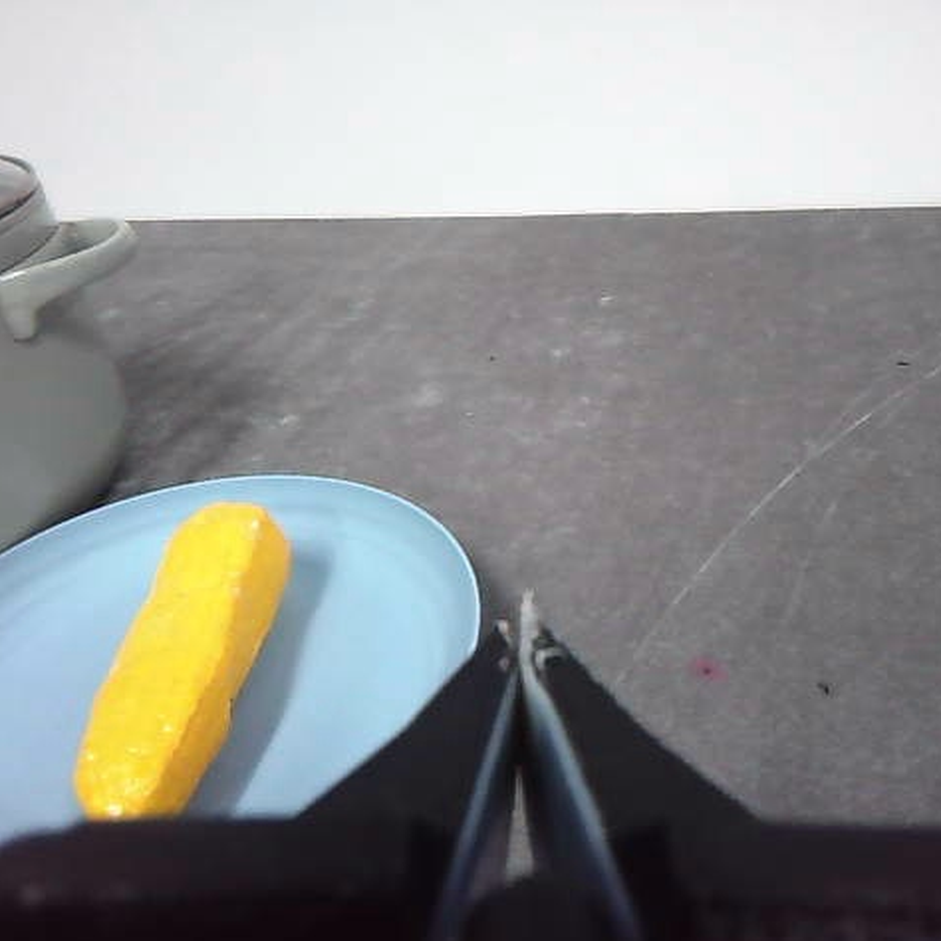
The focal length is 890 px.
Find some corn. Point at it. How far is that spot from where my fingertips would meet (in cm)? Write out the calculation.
Where the fingertips would meet: pixel (521, 646), depth: about 13.4 cm
Corn: pixel (155, 735), depth: about 24.6 cm
Ahead = object depth - fingertip depth = 24.6 - 13.4 = 11.2 cm
Right of the fingertips: about -10.0 cm
Down from the fingertips: about 4.6 cm
Total distance = sqrt(ahead^2 + right^2 + down^2) = sqrt(11.2^2 + (-10.0)^2 + 4.6^2) = 15.7 cm
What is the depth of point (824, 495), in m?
0.380
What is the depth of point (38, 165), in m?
0.837
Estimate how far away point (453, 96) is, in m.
0.732
